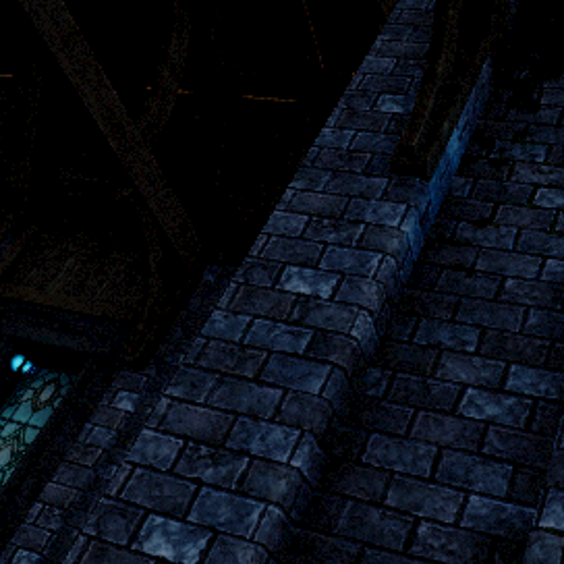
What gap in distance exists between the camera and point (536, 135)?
4329 millimetres

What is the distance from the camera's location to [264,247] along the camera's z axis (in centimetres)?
392

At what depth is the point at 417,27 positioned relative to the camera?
495cm

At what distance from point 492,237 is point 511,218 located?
0.59ft

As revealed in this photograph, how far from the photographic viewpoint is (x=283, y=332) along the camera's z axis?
3454 millimetres

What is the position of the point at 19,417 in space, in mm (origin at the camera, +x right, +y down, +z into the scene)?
(-3155, 1752, 8910)

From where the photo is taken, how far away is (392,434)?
318cm

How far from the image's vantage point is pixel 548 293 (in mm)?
3462

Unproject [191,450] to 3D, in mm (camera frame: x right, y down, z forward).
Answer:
(-410, 788, 3135)

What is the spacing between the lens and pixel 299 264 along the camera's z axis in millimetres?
3748

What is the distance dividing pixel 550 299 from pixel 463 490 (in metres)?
1.21

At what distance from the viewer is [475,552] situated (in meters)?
2.64

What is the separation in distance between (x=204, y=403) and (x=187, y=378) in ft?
0.63

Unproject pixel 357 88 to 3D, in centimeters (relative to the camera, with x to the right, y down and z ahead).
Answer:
(53, -122, 468)

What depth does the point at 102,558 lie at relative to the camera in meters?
2.90
